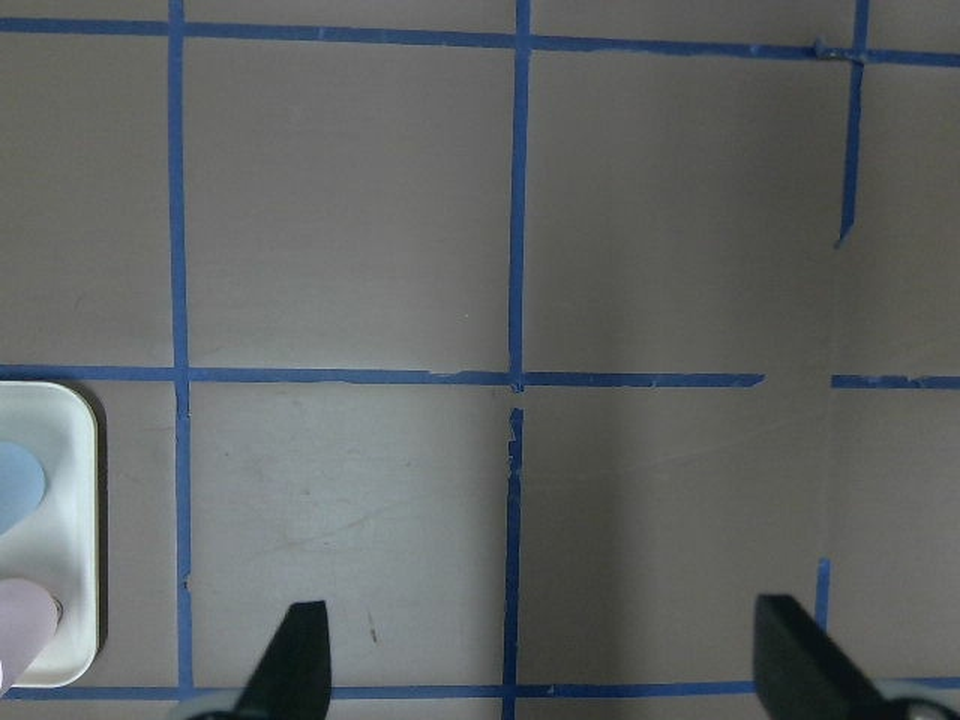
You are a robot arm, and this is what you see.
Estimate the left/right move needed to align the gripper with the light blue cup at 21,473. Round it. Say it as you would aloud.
Left by thirty-three centimetres.

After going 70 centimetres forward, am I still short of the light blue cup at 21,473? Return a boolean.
False

